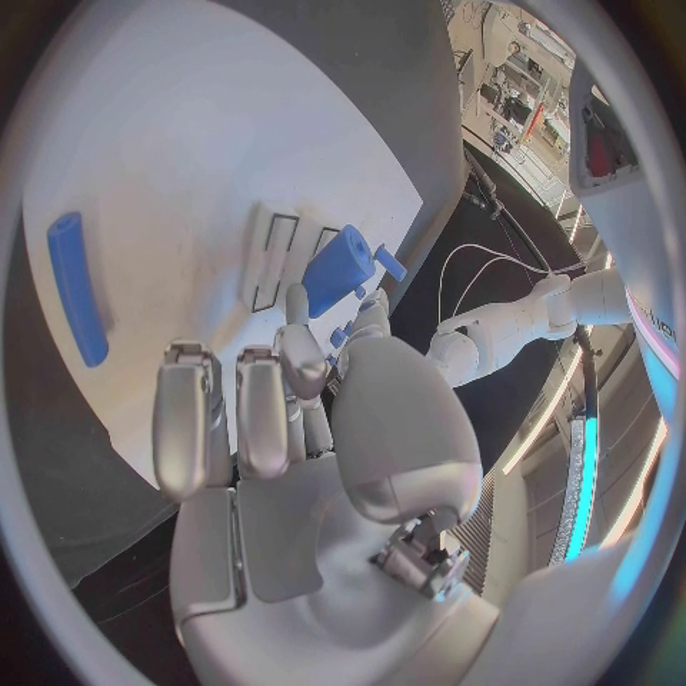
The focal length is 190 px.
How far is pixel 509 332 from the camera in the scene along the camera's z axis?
0.299 m

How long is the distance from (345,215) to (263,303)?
8.7 cm

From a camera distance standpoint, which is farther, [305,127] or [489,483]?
[489,483]

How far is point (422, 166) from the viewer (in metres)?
0.189

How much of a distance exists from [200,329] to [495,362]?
464 millimetres

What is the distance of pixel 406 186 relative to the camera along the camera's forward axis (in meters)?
0.191

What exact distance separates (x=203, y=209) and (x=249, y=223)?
0.089 ft

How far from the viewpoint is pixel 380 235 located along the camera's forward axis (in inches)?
8.44

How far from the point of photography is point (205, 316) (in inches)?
3.96

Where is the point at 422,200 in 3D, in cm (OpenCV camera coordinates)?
(13.7, -17.8, 25.5)

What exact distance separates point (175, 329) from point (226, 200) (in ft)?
0.209

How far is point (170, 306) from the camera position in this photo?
0.256 ft

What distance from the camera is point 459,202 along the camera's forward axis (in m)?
0.528

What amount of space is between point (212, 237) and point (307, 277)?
66mm

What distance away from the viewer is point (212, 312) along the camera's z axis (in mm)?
104

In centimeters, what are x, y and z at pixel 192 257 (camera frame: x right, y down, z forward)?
(-7.0, -3.3, 7.5)

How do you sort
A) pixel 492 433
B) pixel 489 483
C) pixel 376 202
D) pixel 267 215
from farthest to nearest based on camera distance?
1. pixel 489 483
2. pixel 492 433
3. pixel 376 202
4. pixel 267 215

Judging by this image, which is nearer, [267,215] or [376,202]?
[267,215]

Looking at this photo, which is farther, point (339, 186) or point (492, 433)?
point (492, 433)

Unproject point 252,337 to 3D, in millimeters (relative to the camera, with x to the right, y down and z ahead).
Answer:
(-69, -2, 151)

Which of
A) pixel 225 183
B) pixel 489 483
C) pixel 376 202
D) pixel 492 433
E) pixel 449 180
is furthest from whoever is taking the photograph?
pixel 489 483

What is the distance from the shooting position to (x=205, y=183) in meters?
0.061

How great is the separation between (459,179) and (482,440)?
1.026 meters
